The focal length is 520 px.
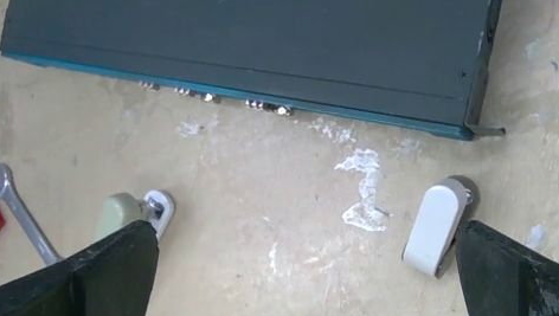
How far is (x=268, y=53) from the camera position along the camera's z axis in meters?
0.360

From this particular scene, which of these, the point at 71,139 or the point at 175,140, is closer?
the point at 175,140

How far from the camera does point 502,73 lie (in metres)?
0.324

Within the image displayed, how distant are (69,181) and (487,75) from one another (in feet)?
1.290

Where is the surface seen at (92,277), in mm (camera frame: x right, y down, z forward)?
(-39, 25, 108)

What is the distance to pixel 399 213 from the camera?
0.350 m

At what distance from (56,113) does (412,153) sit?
364mm

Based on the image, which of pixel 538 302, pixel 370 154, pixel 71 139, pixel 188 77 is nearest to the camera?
pixel 538 302

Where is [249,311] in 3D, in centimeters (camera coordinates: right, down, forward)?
(-2.3, 12.1, 40.2)

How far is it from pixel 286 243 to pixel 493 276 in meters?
0.280

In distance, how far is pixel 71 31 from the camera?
1.515 ft

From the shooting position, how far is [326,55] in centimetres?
33.8

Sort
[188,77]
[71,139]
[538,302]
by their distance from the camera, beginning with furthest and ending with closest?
1. [71,139]
2. [188,77]
3. [538,302]

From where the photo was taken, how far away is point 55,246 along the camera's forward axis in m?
0.517

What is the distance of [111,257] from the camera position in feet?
0.387

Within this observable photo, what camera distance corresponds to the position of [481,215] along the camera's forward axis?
1.060 feet

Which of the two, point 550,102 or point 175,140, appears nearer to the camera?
point 550,102

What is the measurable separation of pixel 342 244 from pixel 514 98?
152 millimetres

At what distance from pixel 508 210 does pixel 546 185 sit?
0.027 m

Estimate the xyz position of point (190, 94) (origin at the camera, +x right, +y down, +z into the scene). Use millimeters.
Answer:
(-75, -54, 445)

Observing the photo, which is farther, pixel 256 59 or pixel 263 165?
pixel 263 165

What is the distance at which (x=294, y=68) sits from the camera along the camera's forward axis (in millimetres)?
349

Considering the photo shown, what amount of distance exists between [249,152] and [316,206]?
0.240ft
